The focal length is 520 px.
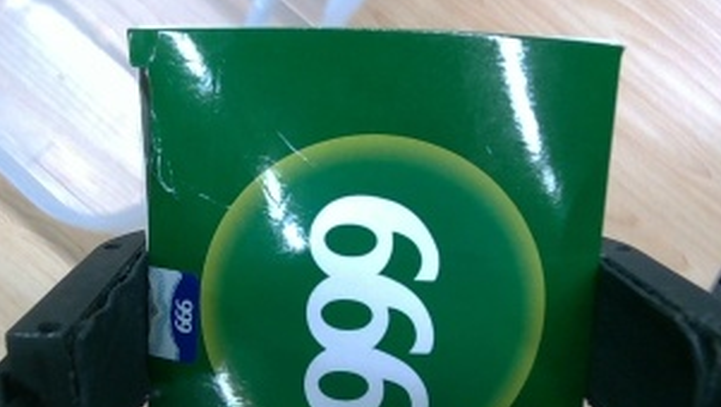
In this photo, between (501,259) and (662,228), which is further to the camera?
(662,228)

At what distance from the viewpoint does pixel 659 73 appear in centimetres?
37.9

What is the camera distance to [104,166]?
0.29m

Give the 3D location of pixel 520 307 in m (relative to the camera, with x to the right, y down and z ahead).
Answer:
(0.025, 0.016, 0.083)

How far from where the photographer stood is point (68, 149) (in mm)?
286

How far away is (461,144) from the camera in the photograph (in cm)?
8.0

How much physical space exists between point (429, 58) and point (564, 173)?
0.087ft

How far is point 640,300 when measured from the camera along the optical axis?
0.252ft

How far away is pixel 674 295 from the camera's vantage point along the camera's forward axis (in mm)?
75

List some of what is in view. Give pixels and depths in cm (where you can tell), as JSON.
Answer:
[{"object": "green carton", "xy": [377, 271], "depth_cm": 8.0}, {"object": "clear box", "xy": [44, 82]}]

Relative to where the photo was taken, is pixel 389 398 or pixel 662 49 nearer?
pixel 389 398

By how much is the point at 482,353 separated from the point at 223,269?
42 millimetres

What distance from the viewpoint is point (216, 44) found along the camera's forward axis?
0.08 metres

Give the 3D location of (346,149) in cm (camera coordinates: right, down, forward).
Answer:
(-0.2, -0.8, 7.9)

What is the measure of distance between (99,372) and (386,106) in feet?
0.18

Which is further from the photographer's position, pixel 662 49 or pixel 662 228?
pixel 662 49

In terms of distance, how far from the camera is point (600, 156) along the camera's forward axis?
0.08 m

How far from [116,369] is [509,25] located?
0.35 metres
